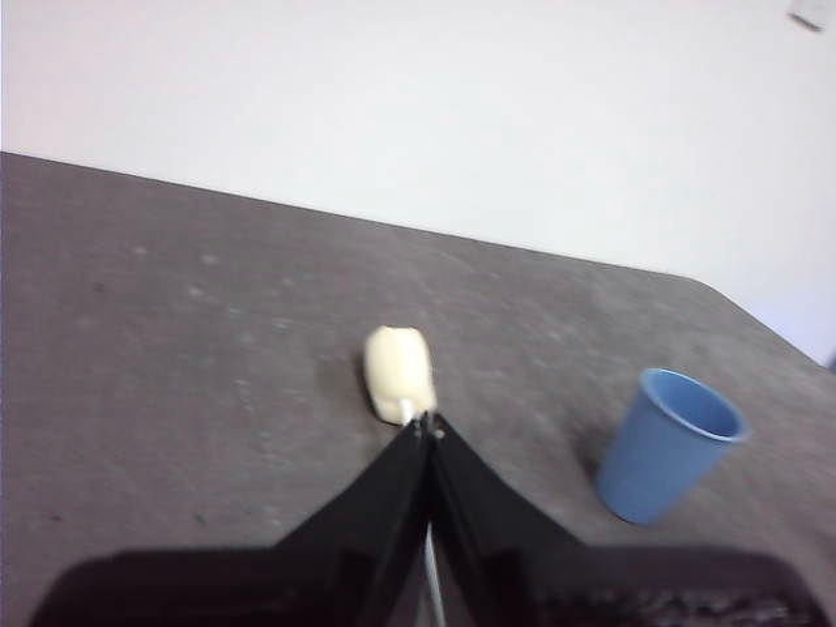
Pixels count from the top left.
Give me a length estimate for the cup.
Approximately 122 mm.
